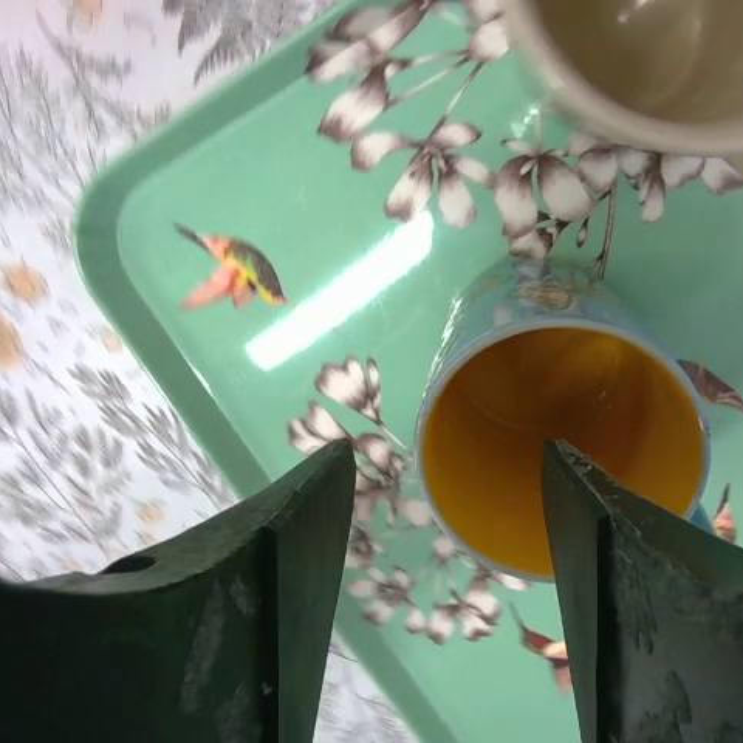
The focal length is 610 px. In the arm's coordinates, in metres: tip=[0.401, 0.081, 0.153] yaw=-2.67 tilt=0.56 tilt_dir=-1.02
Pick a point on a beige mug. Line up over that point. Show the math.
Beige mug: pixel (641, 73)
Where the gripper would land: (462, 325)
Gap right in the image ~ 0.071 m
Gap up in the image ~ 0.105 m
Image right, in the arm's axes = (cos(yaw), sin(yaw)) = (cos(-2.67), sin(-2.67)) = (-0.891, -0.454)
Image up, in the arm's axes = (-sin(yaw), cos(yaw)) = (0.454, -0.891)
Move = gap right * image right + gap up * image up = 0.071 * (-0.891, -0.454) + 0.105 * (0.454, -0.891) = (-0.016, -0.126) m
New position = tip + move = (0.401, 0.081) + (-0.016, -0.126) = (0.385, -0.045) m
Length of the move = sqrt((-0.016)**2 + (-0.126)**2) = 0.127 m
Lined up already (within 0.02 m)? 0.127 >= 0.02, so no
